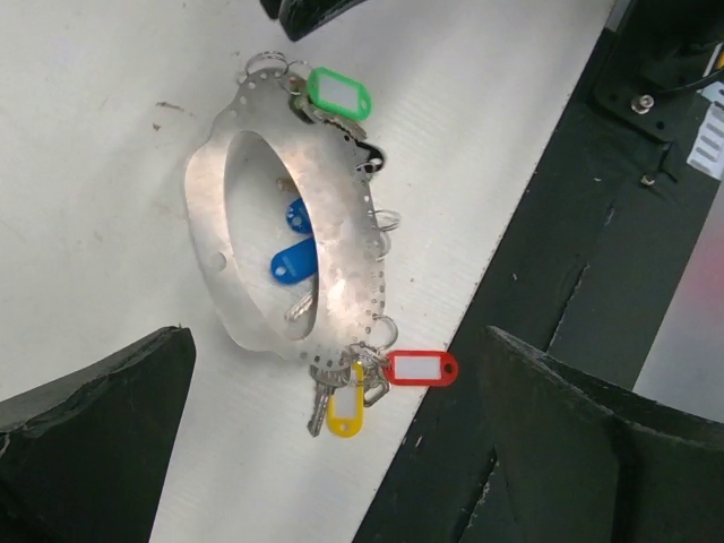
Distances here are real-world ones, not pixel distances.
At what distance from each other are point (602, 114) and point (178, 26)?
302mm

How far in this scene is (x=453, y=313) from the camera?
0.332m

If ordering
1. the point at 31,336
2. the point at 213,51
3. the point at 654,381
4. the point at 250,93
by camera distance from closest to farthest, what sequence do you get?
1. the point at 250,93
2. the point at 31,336
3. the point at 213,51
4. the point at 654,381

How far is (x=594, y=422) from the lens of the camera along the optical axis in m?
0.082

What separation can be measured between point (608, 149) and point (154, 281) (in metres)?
0.326

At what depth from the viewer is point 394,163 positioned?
335 millimetres

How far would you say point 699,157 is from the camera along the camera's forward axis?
0.368m

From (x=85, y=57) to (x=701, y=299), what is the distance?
1.493 ft

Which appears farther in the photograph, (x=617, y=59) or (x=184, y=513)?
(x=617, y=59)

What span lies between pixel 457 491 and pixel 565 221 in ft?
0.648

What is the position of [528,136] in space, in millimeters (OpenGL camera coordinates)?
(117, 95, -351)

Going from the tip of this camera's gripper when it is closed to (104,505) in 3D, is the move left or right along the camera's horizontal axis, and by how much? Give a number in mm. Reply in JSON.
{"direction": "left", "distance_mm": 41}

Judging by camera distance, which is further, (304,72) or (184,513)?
(304,72)

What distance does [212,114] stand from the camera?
319 millimetres

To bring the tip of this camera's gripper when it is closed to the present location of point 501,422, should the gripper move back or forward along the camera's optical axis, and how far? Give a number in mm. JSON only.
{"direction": "back", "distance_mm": 22}

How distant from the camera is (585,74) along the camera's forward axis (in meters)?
0.362

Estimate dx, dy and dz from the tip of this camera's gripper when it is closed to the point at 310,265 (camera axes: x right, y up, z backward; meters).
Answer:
(-0.023, 0.024, -0.158)

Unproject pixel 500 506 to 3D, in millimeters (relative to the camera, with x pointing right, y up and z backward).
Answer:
(91, -155, -325)

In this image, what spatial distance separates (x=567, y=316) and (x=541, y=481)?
262 mm

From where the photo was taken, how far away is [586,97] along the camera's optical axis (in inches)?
14.22

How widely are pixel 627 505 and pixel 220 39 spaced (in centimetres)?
34.2

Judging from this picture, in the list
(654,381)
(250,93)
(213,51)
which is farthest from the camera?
(654,381)

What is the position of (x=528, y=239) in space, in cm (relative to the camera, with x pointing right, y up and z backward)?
(11.4, 2.2, -34.5)

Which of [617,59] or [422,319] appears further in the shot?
[617,59]

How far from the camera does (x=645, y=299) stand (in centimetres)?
35.3

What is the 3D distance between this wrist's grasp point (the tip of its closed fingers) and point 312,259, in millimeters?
162

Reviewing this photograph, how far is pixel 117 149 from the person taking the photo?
30.9cm
